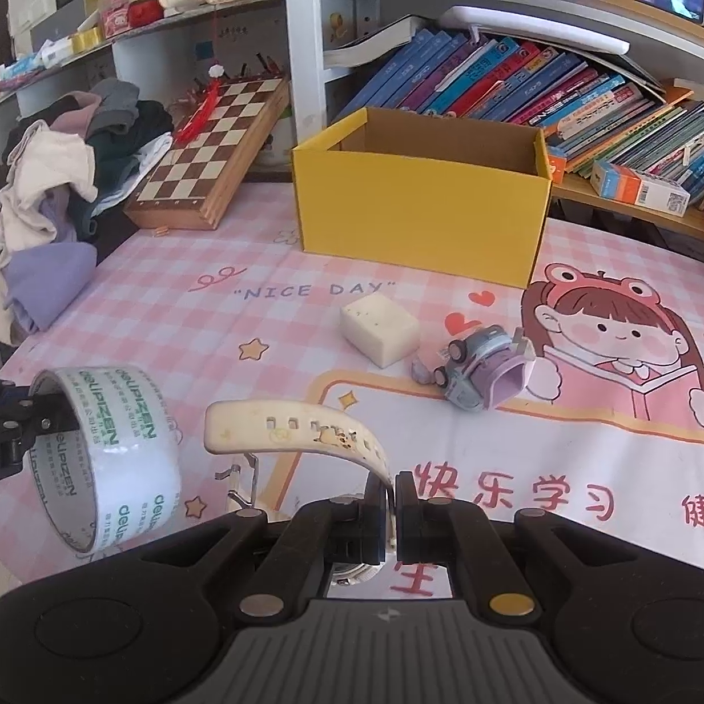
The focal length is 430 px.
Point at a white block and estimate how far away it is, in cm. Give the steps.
Position in the image: (381, 328)
Edge pixels: (350, 302), (411, 354)
Span in pixels = √((411 − 350)² + (354 − 302)²) = 80 px
Actual span ≈ 6.3 cm
Distance from the camera = focal length × actual span / span in pixels = 430 × 6.3 / 80 = 33.9 cm
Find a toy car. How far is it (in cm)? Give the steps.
Position in the image: (482, 371)
Edge pixels: (459, 334), (496, 406)
Span in pixels = √((496 − 459)² + (406 − 334)²) = 81 px
Actual span ≈ 5.4 cm
Distance from the camera = focal length × actual span / span in pixels = 430 × 5.4 / 81 = 28.7 cm
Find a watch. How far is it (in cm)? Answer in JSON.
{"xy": [296, 433], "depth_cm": 11.3}
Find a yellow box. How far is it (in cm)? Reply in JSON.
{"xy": [423, 194], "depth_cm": 35.3}
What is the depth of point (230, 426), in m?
0.108
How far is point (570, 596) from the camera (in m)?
0.056
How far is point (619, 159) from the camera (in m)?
0.494
